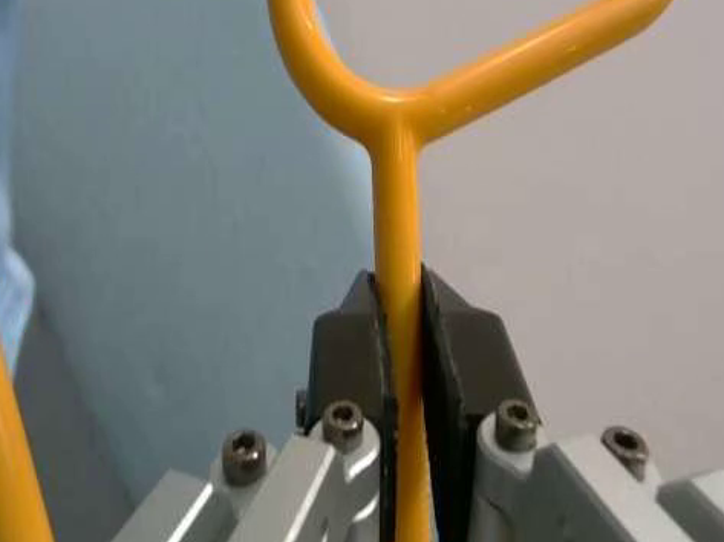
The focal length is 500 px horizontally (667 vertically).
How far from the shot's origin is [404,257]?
12.4 centimetres

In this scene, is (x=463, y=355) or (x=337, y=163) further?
(x=337, y=163)

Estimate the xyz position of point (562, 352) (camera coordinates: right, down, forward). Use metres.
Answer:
(0.255, 0.078, 0.637)

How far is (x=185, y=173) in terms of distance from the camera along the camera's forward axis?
1.732 ft

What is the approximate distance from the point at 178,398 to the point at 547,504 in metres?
0.508

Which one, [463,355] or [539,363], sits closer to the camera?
[463,355]

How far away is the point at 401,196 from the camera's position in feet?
0.407

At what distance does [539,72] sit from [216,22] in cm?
47.3

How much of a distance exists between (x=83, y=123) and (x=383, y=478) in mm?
548

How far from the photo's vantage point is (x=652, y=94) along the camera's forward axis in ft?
1.951

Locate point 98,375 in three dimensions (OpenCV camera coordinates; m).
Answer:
(-0.284, 0.085, 0.528)

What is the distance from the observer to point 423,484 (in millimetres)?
122

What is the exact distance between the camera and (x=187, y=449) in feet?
1.718

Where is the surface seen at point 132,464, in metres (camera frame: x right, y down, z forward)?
(-0.248, 0.157, 0.526)

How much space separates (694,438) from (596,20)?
2.081ft

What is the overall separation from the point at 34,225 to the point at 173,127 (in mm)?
172

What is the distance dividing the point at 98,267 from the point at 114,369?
0.275 ft

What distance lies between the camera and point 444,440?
9.8 centimetres

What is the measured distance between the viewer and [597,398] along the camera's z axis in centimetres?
63.4

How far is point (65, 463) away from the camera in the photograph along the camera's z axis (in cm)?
46.8
